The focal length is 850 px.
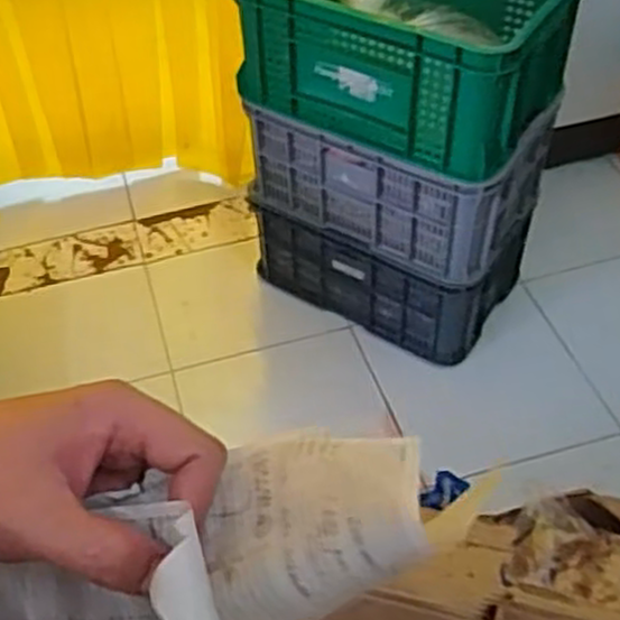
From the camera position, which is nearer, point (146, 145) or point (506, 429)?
point (506, 429)

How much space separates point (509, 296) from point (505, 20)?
0.572 meters

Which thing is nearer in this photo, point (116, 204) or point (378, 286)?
point (378, 286)

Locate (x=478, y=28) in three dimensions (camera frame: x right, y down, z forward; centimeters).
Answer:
(28.3, -47.7, 143.2)

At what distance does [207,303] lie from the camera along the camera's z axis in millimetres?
1851

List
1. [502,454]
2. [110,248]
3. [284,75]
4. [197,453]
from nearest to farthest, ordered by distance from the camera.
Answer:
1. [197,453]
2. [284,75]
3. [502,454]
4. [110,248]

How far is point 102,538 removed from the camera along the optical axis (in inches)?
12.55

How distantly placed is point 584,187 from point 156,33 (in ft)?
3.476

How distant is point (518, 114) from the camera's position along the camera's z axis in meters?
1.410

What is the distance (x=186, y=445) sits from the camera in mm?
346

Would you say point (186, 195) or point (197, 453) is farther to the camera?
point (186, 195)

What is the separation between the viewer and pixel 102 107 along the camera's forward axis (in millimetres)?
2043

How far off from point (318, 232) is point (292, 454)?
129.8 centimetres

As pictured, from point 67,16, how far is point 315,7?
97.0cm

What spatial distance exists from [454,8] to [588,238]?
2.073ft

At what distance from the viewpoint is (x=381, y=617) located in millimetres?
953

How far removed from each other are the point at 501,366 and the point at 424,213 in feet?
1.355

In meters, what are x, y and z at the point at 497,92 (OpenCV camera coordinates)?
(0.270, -0.317, 1.242)

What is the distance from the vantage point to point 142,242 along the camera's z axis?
1902mm

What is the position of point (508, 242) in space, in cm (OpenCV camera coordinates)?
(36.5, -12.9, 162.2)

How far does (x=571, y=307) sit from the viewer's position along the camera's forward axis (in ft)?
5.798

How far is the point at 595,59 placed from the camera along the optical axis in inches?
71.05

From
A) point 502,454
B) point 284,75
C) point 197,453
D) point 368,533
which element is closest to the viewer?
point 368,533
